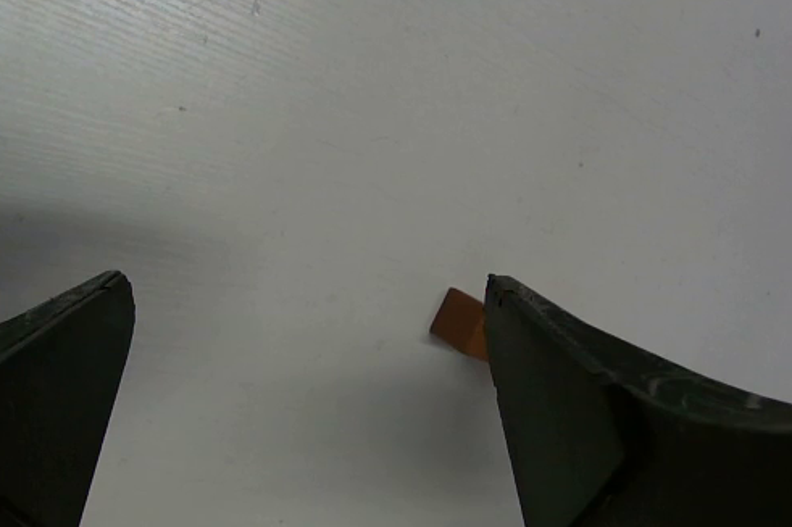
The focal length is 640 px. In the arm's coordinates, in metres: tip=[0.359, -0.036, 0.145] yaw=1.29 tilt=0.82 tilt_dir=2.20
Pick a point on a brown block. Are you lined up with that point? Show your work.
Brown block: pixel (457, 324)
Spot straight below the gripper: (137, 184)
Gap right in the picture ≈ 0.169 m
Gap up in the picture ≈ -0.098 m
Picture right, in the arm's axes = (cos(yaw), sin(yaw)) = (cos(1.29), sin(1.29)) = (0.277, 0.961)
Picture up, in the arm's axes = (-sin(yaw), cos(yaw)) = (-0.961, 0.277)
Move = gap right · picture right + gap up · picture up = 0.169 · (0.277, 0.961) + (-0.098) · (-0.961, 0.277) = (0.141, 0.135) m
New position = tip + move = (0.359, -0.036) + (0.141, 0.135) = (0.500, 0.099) m
Distance to move = √(0.141² + 0.135²) = 0.195 m
Lined up (within 0.02 m)? 0.195 ≥ 0.02, so no
